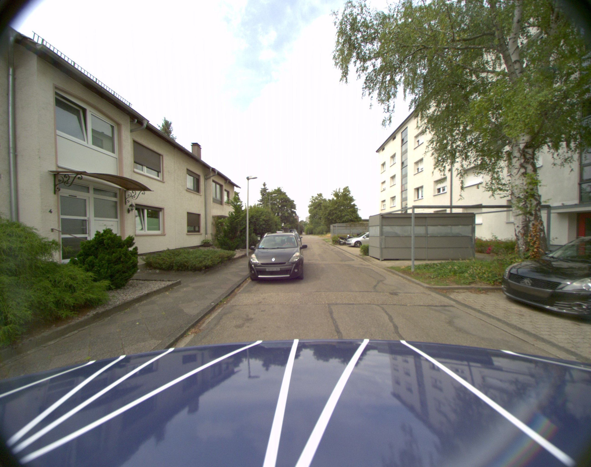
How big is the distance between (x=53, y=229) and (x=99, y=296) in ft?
12.6

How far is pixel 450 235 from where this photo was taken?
9877mm

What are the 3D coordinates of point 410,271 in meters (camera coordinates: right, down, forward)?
(4.20, 1.33, 7.65)

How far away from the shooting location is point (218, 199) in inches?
689

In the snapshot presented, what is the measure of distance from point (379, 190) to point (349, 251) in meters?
20.0

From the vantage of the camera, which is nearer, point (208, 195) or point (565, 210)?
point (565, 210)

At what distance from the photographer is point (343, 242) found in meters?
21.9

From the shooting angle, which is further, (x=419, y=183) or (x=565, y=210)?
(x=419, y=183)

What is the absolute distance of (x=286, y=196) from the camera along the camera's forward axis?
155 ft

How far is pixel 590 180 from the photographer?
368 inches

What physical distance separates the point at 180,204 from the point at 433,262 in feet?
46.5

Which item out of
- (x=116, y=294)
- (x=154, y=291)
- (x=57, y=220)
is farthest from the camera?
(x=57, y=220)

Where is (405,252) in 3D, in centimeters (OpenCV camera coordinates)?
(527, 80, 1001)

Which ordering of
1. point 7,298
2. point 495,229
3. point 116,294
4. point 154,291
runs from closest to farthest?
1. point 7,298
2. point 116,294
3. point 154,291
4. point 495,229

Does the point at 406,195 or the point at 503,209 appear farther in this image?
the point at 406,195

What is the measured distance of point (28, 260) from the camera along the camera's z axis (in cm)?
288

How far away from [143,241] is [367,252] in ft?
37.5

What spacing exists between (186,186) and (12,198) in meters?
8.81

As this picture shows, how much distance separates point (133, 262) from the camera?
4.82 metres

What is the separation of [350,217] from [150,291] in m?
26.5

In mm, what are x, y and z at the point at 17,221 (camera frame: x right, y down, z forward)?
(-7005, -347, 5208)

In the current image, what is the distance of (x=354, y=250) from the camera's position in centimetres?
1769

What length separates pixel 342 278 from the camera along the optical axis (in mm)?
7235
